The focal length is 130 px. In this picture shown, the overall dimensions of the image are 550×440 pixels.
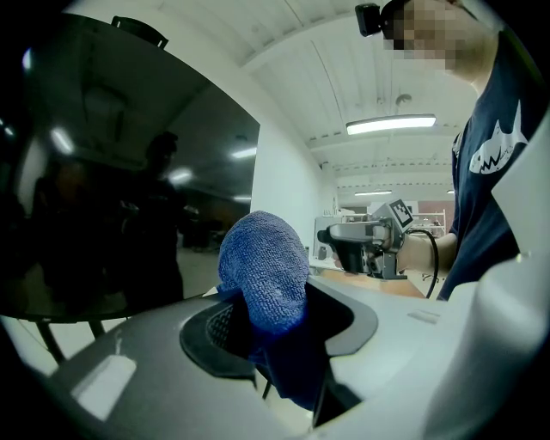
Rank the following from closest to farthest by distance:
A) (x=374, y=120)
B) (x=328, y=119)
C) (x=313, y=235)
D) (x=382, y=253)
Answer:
(x=382, y=253), (x=374, y=120), (x=328, y=119), (x=313, y=235)

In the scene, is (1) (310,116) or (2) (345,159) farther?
(2) (345,159)

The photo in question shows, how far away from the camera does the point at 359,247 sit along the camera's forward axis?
0.753 feet

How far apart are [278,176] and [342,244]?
1284 mm

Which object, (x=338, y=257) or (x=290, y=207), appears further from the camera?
(x=290, y=207)

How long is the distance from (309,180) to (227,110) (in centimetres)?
204.7

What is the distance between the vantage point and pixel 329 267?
1534 millimetres

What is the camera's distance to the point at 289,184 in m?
1.619

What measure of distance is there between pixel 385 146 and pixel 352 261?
299.7 cm

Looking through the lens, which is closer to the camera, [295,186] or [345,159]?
[295,186]

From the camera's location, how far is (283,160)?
4.959 feet

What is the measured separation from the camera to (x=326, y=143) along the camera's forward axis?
6.734 feet

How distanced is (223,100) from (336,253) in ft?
1.924

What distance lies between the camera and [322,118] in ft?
5.347

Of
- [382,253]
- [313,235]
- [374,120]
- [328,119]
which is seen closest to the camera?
[382,253]

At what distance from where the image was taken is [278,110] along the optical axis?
4.692ft

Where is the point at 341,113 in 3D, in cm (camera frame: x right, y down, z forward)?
(93.6, -151.1, 145.6)

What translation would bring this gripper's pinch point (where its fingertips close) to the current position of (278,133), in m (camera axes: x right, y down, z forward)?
(0.008, -1.079, 1.314)

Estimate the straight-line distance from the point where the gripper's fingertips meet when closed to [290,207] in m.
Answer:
1.528

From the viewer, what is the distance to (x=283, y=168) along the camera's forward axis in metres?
1.508

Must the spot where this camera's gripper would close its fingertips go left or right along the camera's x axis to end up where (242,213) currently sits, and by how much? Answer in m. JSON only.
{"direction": "left", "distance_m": 0.133}

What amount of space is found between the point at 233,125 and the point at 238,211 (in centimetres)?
32.1

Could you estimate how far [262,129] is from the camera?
119.4cm

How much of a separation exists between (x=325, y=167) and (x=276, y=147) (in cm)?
205.2

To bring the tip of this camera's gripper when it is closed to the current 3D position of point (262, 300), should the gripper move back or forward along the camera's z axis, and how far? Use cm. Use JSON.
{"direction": "back", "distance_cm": 4.2}

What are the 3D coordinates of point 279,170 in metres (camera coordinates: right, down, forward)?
(0.035, -0.540, 1.441)

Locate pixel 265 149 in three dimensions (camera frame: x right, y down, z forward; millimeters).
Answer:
(-117, -689, 1231)
